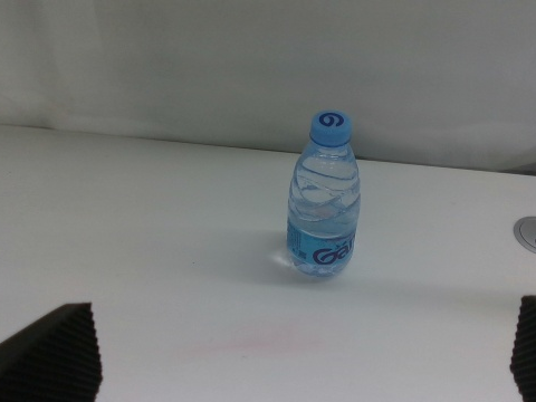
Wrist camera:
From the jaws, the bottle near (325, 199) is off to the right as seen in the photo.
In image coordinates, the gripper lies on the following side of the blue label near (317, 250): left.
